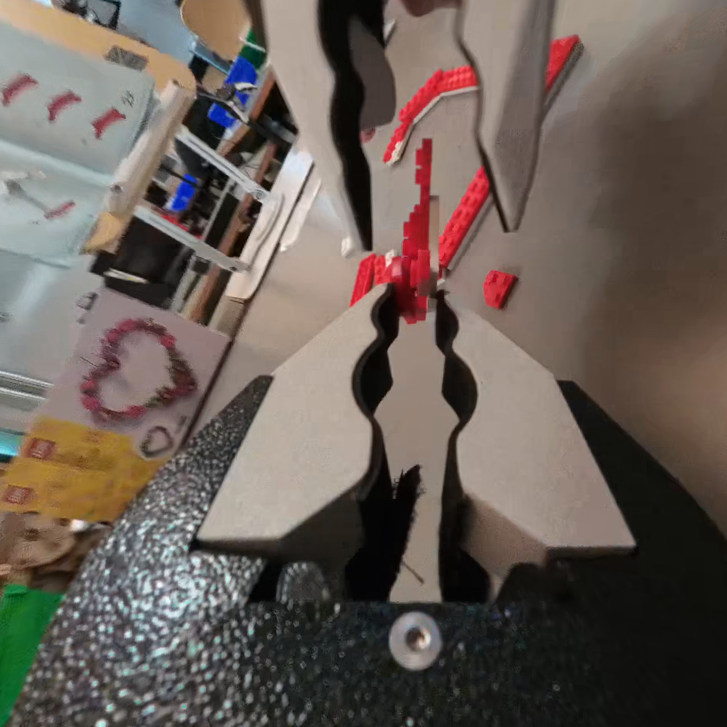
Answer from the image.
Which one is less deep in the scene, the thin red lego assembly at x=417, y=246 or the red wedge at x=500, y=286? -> The thin red lego assembly
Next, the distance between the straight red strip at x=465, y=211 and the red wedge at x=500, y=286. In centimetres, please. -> 5.6 centimetres
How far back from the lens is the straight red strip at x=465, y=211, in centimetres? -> 21.8 centimetres
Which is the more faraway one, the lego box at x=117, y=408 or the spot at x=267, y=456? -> The lego box at x=117, y=408
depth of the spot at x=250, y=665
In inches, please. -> 2.0 inches
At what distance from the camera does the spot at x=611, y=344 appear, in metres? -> 0.137 metres
